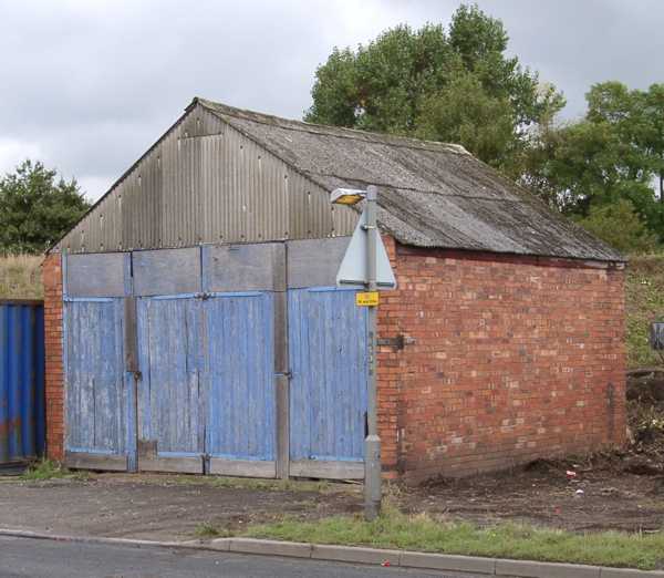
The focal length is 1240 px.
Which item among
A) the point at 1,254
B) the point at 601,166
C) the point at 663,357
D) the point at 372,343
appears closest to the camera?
the point at 372,343

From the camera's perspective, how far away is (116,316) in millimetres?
17453

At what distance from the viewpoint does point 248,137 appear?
16312mm

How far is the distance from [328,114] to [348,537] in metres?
48.4

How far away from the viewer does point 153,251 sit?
17.1 meters

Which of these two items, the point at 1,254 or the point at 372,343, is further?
the point at 1,254

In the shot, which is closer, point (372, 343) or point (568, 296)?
point (372, 343)

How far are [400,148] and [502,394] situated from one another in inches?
194

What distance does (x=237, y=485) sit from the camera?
15.8 metres

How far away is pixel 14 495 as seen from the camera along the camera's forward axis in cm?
1548

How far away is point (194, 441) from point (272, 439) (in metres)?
1.28

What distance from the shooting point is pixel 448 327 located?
1588 cm

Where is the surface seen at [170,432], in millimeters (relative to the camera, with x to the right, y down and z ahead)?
(-2192, 1951, 16938)

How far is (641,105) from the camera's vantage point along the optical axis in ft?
172

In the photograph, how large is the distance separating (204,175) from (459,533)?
7.39 metres

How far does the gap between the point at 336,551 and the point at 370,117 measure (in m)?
46.5

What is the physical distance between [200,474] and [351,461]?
239 centimetres

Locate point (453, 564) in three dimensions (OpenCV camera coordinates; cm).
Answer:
(99, 226, 1020)

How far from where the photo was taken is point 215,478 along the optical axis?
53.5ft

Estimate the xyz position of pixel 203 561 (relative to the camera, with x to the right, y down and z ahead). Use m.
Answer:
(-1.13, 2.38, 10.86)

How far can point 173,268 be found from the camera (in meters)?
16.9

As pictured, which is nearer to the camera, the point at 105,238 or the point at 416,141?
the point at 105,238

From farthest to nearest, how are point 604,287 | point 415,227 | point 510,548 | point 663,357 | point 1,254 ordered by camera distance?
point 1,254
point 663,357
point 604,287
point 415,227
point 510,548
